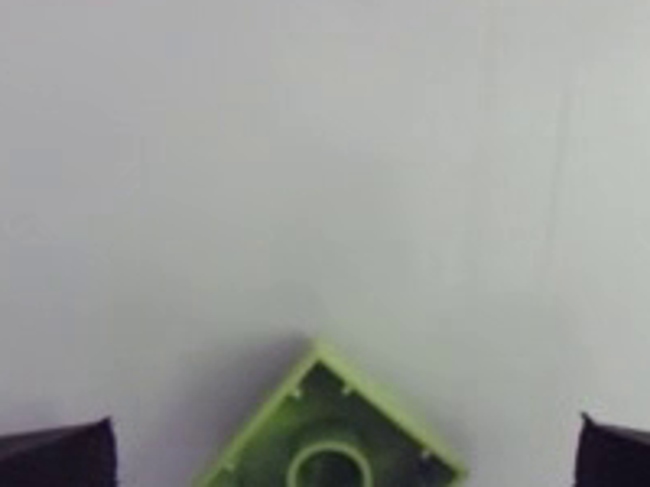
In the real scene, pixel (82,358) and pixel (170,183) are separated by 3.7 centimeters, point to point.
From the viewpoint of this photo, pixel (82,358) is 13.4 centimeters away.
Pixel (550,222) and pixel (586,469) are 4.5 centimeters apart.
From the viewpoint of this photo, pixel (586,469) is 11.4 centimeters away.
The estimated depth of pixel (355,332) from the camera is 13.2 centimeters.
